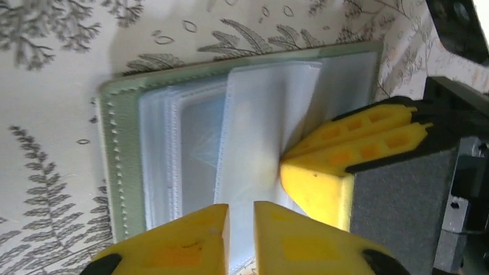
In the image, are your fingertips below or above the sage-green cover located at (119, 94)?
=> Below
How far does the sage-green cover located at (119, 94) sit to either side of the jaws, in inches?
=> Left 1.5 inches
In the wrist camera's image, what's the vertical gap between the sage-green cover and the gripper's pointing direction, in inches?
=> Up 1.3 inches
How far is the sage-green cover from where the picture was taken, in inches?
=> Approx. 3.7 inches
